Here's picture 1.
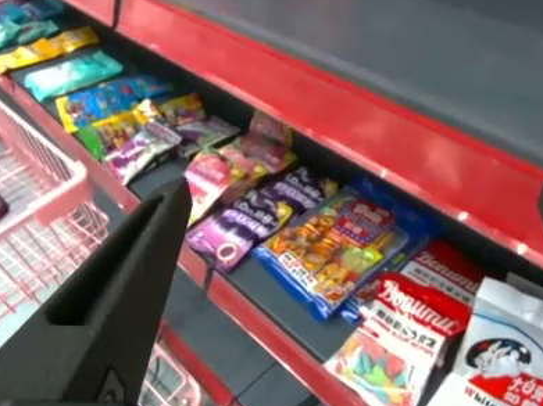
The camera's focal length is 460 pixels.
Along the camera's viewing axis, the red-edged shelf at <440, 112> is 21.6 cm out.
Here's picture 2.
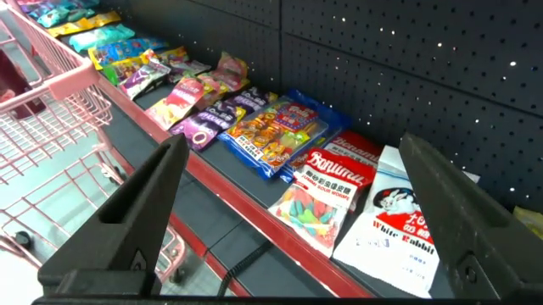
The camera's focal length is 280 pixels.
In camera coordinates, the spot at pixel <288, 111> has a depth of 61.8 cm.
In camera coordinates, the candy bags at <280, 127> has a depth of 58.0 cm.
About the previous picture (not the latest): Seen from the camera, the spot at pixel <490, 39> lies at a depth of 28.7 cm.
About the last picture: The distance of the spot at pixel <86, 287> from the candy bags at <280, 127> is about 52.8 cm.
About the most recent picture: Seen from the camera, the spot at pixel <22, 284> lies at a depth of 90.5 cm.
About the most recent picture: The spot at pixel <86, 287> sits 6.2 cm from the camera.
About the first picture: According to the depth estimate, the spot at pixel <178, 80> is 110.4 cm from the camera.
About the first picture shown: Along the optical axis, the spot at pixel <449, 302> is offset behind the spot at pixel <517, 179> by 36.7 cm.
